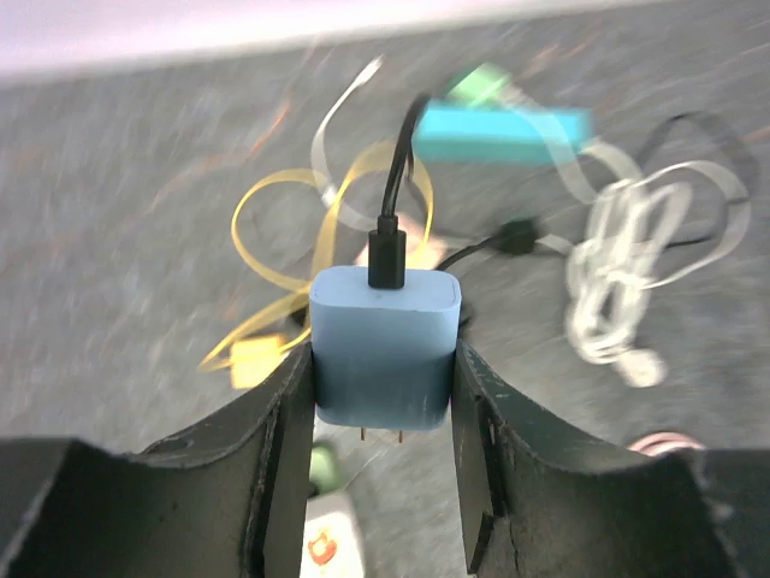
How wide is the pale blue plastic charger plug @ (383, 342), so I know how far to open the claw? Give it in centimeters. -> Around 4.0 centimeters.
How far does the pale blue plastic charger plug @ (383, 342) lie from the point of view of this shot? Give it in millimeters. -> Around 130 millimeters.
